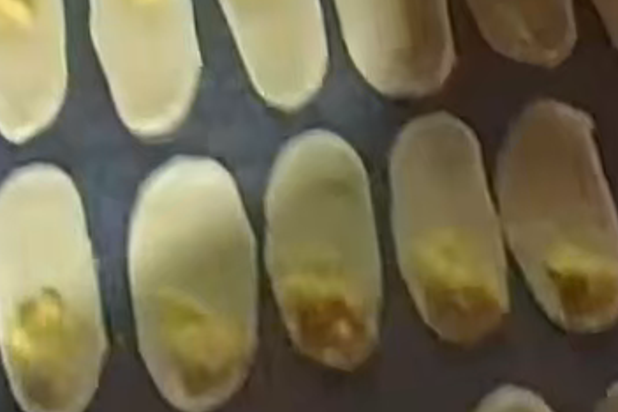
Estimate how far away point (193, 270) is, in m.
0.560
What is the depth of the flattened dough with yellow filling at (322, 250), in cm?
56.3
